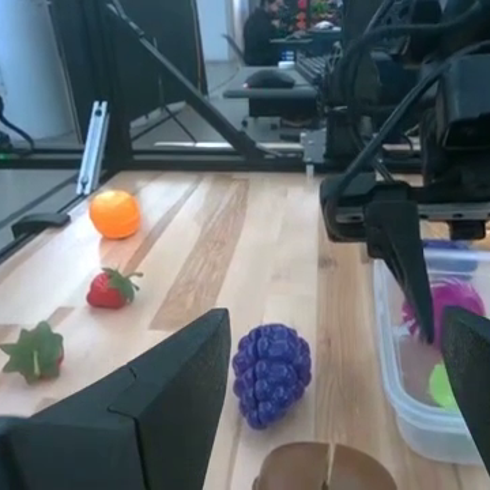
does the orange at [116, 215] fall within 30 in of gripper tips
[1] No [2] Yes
2
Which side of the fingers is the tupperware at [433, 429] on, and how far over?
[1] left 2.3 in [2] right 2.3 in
2
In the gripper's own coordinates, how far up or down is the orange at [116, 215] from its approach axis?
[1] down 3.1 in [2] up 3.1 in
1
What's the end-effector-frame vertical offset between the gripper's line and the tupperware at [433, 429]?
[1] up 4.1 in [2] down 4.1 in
2
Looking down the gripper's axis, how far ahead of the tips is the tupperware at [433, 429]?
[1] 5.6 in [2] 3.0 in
2
